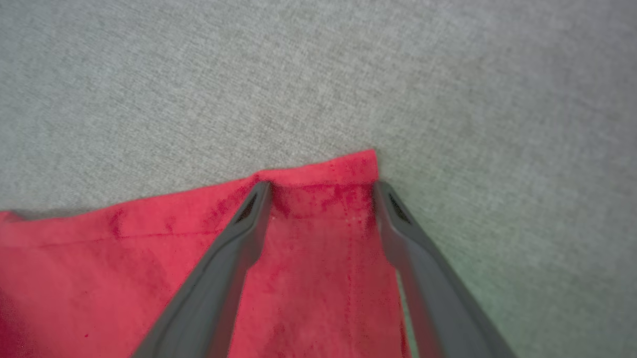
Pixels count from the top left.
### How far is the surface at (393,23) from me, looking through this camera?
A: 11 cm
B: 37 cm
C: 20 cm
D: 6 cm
A

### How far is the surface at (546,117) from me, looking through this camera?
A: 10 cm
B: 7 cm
A

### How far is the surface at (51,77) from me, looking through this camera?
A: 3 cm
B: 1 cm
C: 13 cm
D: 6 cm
C

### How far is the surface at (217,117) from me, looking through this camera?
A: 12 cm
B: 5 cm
A

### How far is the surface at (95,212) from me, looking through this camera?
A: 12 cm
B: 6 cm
A

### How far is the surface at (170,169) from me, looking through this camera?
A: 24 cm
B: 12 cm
B

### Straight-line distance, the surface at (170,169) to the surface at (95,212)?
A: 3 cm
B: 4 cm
B

